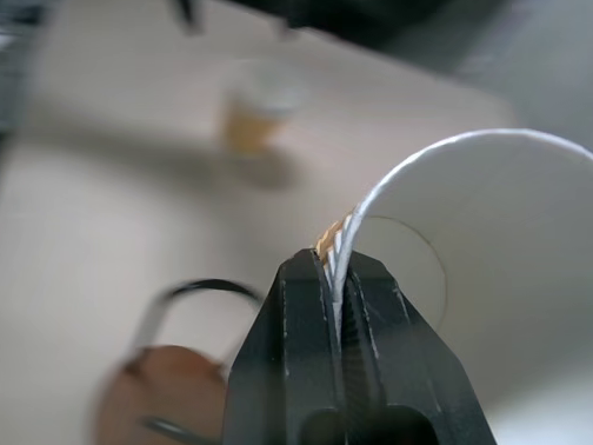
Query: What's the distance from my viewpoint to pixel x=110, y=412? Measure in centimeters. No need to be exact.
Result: 30
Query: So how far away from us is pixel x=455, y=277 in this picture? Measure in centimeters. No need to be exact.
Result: 14
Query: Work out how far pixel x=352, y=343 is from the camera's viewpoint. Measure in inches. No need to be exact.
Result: 3
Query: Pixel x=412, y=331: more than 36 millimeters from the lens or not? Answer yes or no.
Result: Yes
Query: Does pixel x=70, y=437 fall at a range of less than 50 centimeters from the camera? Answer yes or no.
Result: Yes
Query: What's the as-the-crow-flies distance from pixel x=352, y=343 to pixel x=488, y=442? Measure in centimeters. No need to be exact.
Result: 2
